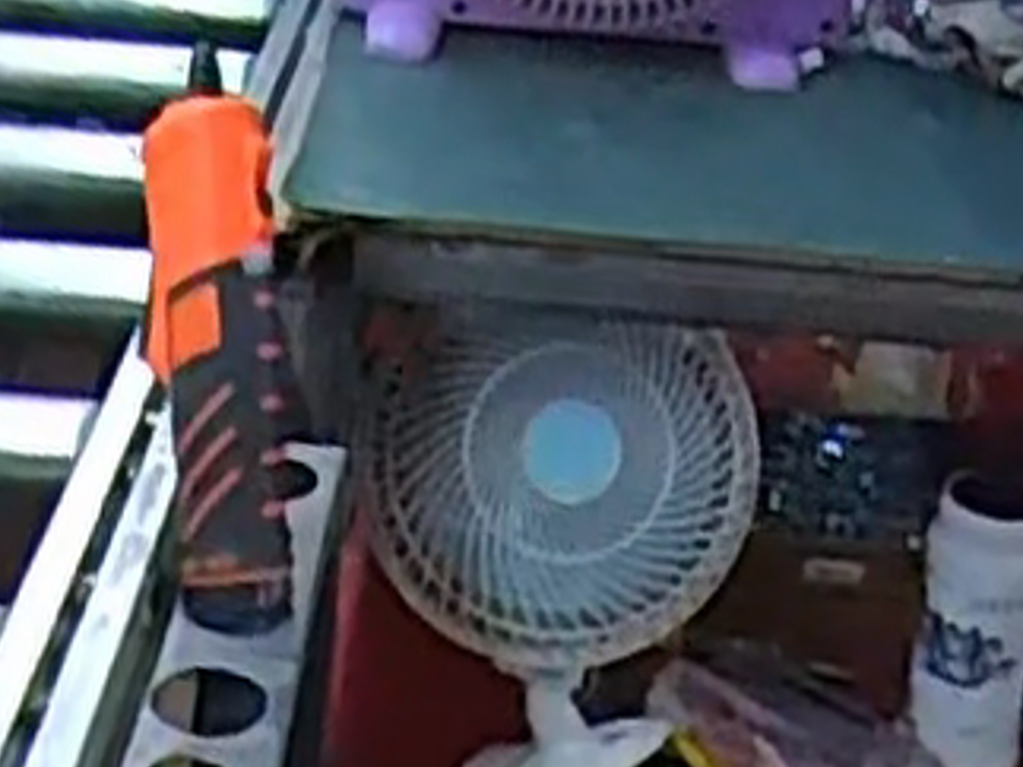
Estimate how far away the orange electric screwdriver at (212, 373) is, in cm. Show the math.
Opposite edges: (197, 45), (263, 632)
Actual size across the view ~ 22.0 cm
Size in pixels = sqrt((263 - 197)**2 + (632 - 45)**2) = 591 px
Focal length ~ 2110 px
Distance from the camera = focal length * actual size / size in pixels = 2110 * 22.0 / 591 = 78.5 cm
